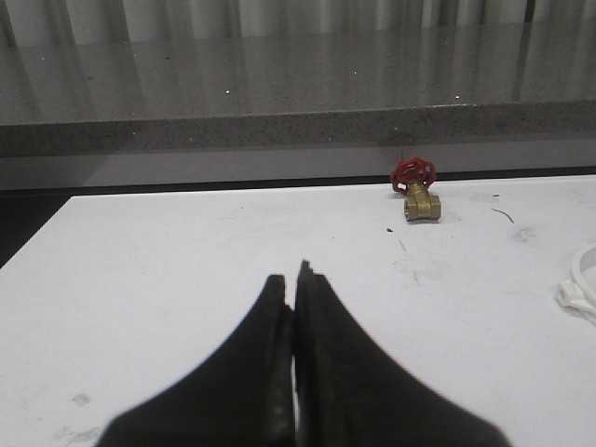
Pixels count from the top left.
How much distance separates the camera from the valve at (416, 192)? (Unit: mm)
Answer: 493 millimetres.
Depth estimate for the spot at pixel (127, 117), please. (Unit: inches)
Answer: 22.0 inches.
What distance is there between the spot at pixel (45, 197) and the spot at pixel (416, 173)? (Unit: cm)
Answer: 47.6 centimetres.
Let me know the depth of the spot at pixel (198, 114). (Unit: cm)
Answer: 55.4 centimetres.
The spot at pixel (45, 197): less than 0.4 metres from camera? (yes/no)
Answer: No.
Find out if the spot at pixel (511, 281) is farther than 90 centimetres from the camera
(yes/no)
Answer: No.
